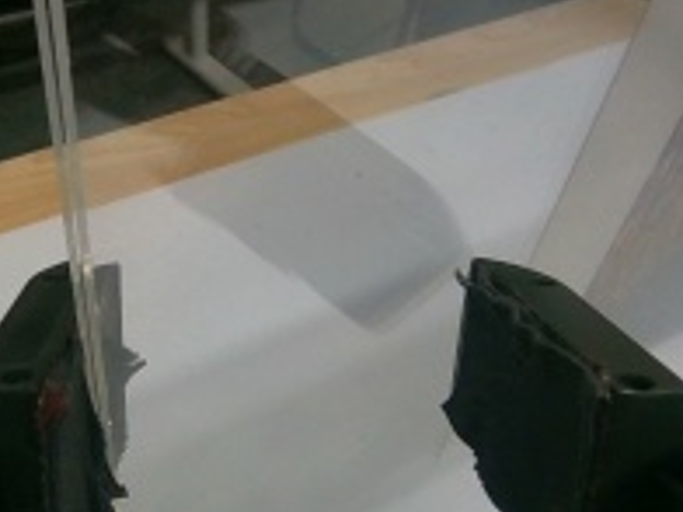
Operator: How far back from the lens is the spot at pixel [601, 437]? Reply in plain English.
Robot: About 77 mm from the camera.
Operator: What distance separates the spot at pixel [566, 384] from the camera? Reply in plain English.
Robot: About 82 mm from the camera.
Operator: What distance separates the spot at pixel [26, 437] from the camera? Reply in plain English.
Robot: It's roughly 69 mm from the lens.
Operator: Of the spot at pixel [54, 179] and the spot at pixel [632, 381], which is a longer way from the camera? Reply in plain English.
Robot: The spot at pixel [54, 179] sits farther back.
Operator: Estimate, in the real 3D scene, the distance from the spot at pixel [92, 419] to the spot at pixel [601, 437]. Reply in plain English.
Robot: approx 54 mm
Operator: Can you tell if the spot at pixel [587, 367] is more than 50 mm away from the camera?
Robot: yep
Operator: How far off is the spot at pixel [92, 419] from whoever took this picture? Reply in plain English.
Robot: 84 mm or so.
